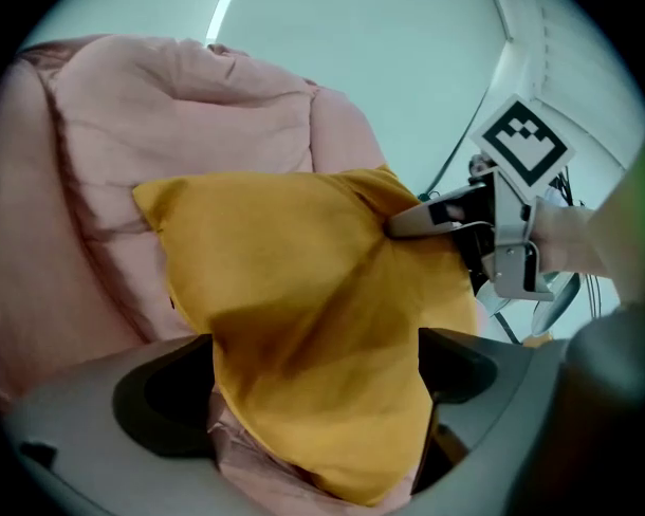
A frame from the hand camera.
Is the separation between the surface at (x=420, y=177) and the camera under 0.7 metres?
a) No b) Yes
a)
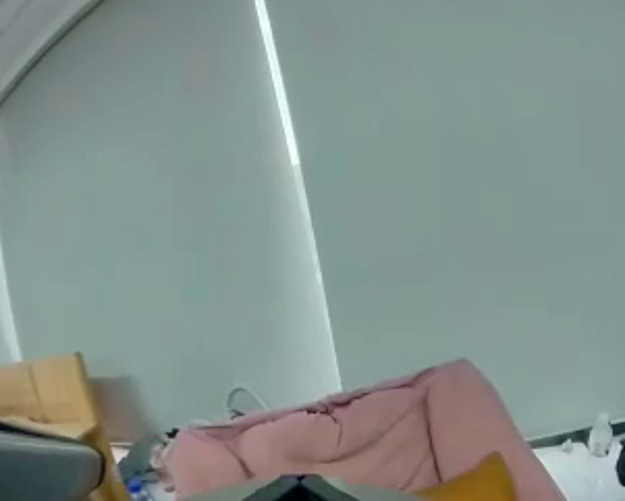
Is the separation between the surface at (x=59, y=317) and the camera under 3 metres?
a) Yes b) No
a)
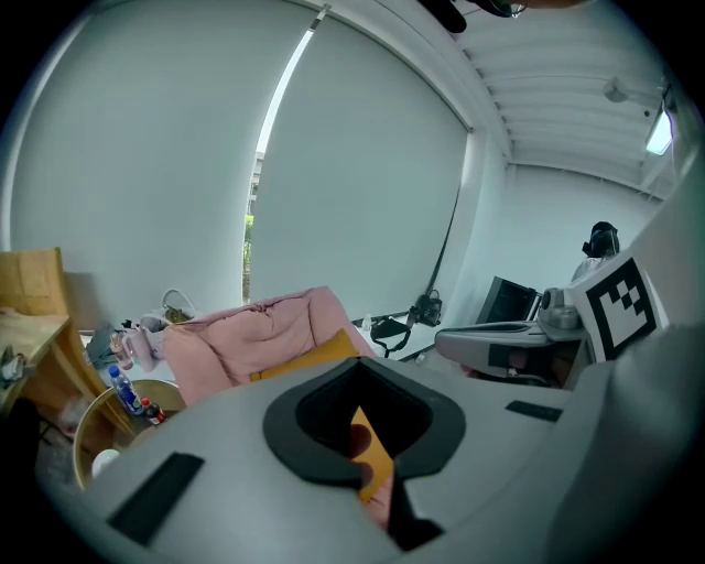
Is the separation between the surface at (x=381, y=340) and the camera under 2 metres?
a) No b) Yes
b)
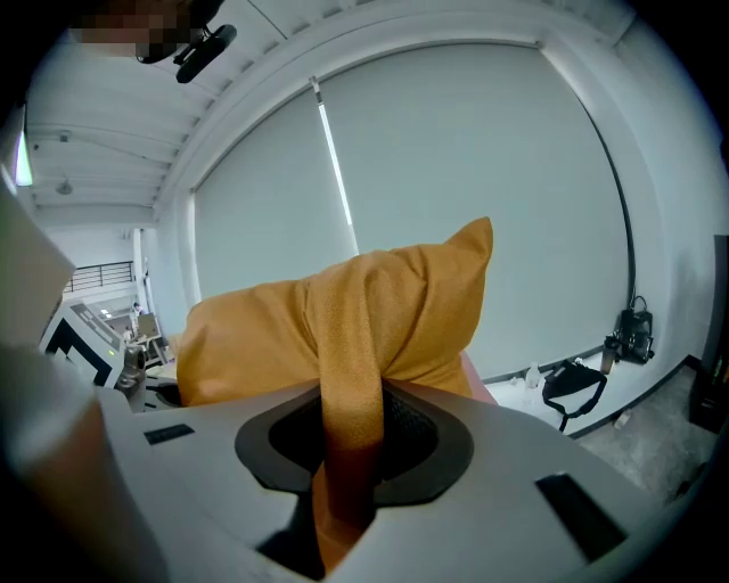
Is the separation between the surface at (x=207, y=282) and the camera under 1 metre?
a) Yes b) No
b)
